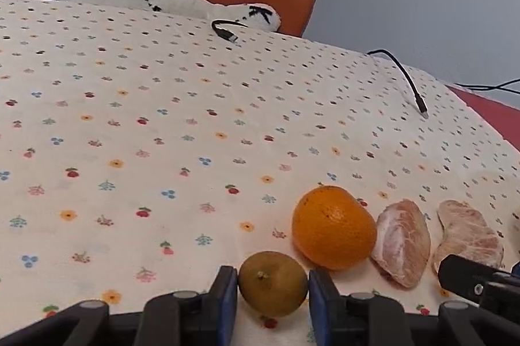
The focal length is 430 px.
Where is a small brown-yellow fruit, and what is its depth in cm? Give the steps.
Location: (272, 286)
Opposite edges: (248, 257), (297, 309)
Size in the image = √((297 - 248)² + (309 - 257)²) = 71 px
Physical size ≈ 2.6 cm
Distance from the camera = focal length · physical size / size in the image = 430 · 2.6 / 71 = 15.7 cm
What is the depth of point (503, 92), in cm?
100.6
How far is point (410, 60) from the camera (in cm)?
131.5
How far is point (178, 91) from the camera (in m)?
0.315
